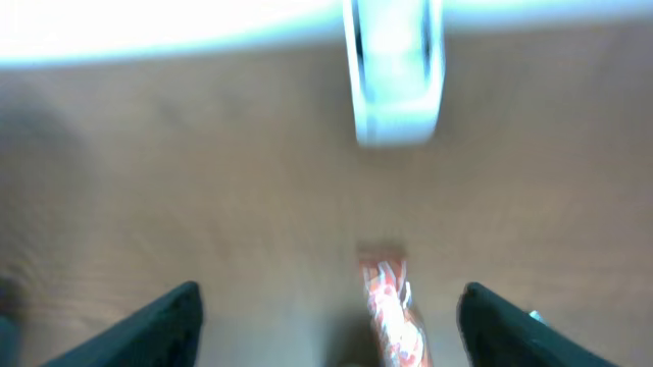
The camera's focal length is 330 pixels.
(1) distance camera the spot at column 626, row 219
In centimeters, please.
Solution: 29.4
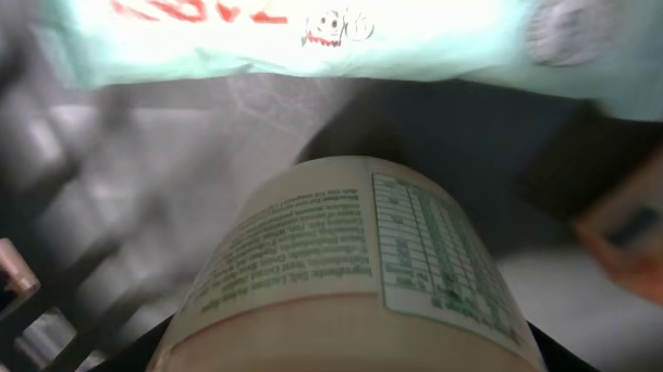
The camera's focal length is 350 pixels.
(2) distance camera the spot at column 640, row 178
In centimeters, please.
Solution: 8.5
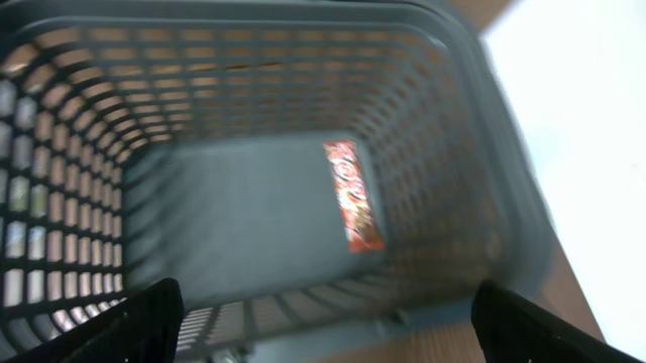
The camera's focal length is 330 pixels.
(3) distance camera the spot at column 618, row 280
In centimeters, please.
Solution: 53.7
